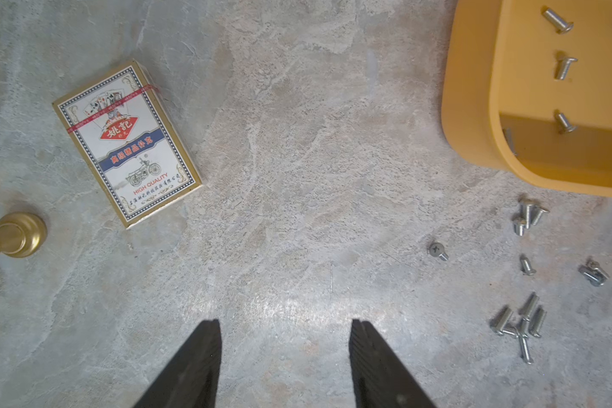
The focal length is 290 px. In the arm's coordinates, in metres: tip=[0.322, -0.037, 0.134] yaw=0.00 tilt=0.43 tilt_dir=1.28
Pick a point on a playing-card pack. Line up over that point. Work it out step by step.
Playing-card pack: pixel (126, 141)
Where the gripper would land: (269, 227)
Error right in the image ≈ -0.092 m
Error up in the image ≈ 0.060 m
Image right, in the arm's axes = (cos(yaw), sin(yaw)) = (cos(0.00), sin(0.00)) = (1.000, 0.000)
Image up, in the arm's axes = (-sin(yaw), cos(yaw)) = (0.000, 1.000)
Move = error right · image right + error up · image up = -0.092 · (1.000, 0.000) + 0.060 · (0.000, 1.000) = (-0.092, 0.060) m
New position = tip + move = (0.322, -0.037) + (-0.092, 0.060) = (0.230, 0.023) m
Length of the move = √((-0.092)² + 0.060²) = 0.110 m
Lined up already (within 0.02 m)? 0.110 ≥ 0.02, so no
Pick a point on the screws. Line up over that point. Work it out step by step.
Screws: pixel (522, 321)
Where the gripper would land: (269, 227)
Error right in the image ≈ 0.217 m
Error up in the image ≈ -0.084 m
Image right, in the arm's axes = (cos(yaw), sin(yaw)) = (cos(0.00), sin(0.00)) = (1.000, 0.000)
Image up, in the arm's axes = (-sin(yaw), cos(yaw)) = (0.000, 1.000)
Move = error right · image right + error up · image up = 0.217 · (1.000, 0.000) + (-0.084) · (0.000, 1.000) = (0.217, -0.084) m
New position = tip + move = (0.322, -0.037) + (0.217, -0.084) = (0.539, -0.121) m
Length of the move = √(0.217² + (-0.084)²) = 0.233 m
Lined up already (within 0.02 m)? 0.233 ≥ 0.02, so no
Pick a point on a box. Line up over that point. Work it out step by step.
Box: pixel (468, 78)
Where the gripper would land: (269, 227)
Error right in the image ≈ 0.125 m
Error up in the image ≈ 0.097 m
Image right, in the arm's axes = (cos(yaw), sin(yaw)) = (cos(0.00), sin(0.00)) = (1.000, 0.000)
Image up, in the arm's axes = (-sin(yaw), cos(yaw)) = (0.000, 1.000)
Move = error right · image right + error up · image up = 0.125 · (1.000, 0.000) + 0.097 · (0.000, 1.000) = (0.125, 0.097) m
New position = tip + move = (0.322, -0.037) + (0.125, 0.097) = (0.447, 0.060) m
Length of the move = √(0.125² + 0.097²) = 0.158 m
Lined up already (within 0.02 m)? 0.158 ≥ 0.02, so no
